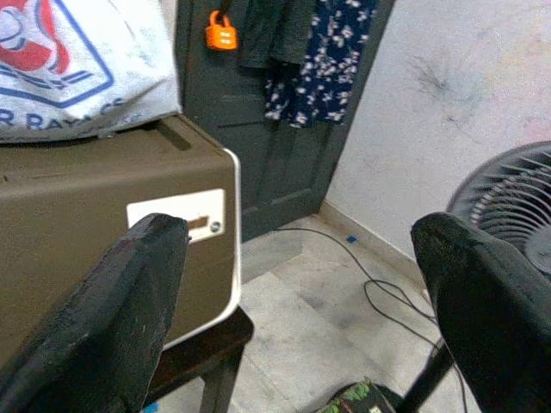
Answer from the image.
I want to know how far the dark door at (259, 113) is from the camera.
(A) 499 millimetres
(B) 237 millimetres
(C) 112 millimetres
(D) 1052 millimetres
D

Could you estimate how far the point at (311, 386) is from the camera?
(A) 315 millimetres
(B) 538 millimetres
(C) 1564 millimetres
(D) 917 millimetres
D

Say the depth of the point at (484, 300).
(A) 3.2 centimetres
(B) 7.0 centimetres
B

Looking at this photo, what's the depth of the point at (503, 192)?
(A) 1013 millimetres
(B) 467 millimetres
B

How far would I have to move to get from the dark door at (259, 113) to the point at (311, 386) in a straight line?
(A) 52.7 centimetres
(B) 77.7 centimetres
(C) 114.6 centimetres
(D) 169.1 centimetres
B

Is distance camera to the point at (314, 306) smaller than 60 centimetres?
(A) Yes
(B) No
B

